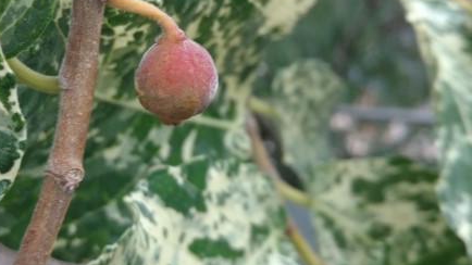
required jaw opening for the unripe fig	0.018 m
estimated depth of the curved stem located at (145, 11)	0.277 m
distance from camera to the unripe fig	0.276 m
